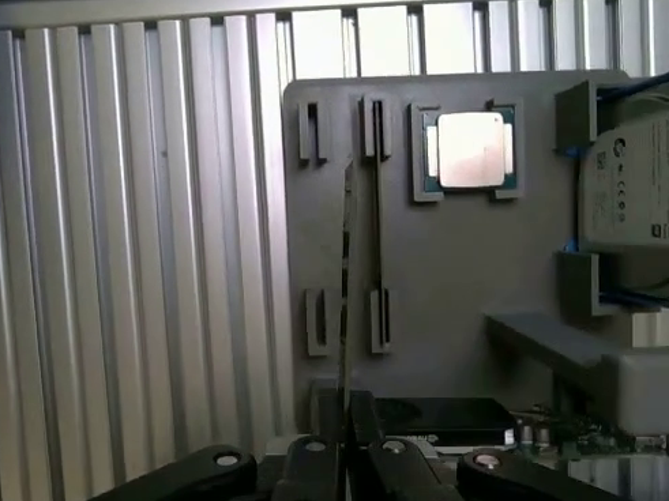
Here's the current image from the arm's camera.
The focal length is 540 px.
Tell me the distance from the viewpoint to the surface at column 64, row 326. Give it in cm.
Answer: ~31.4cm
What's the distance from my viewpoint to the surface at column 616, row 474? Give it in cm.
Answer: ~34.5cm
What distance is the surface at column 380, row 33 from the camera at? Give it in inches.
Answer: ~12.6in
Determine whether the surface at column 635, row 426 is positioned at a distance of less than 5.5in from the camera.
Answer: No
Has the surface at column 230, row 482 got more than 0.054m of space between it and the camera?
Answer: Yes
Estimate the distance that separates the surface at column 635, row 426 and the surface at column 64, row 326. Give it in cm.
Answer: ~29.5cm
